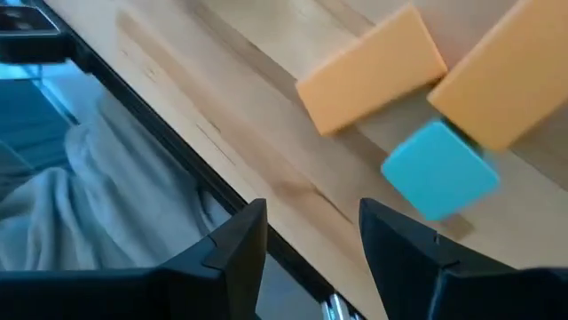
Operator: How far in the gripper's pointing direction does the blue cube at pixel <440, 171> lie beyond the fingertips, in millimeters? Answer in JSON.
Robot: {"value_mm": 8}
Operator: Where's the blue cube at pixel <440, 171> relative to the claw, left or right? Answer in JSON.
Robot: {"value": "right"}
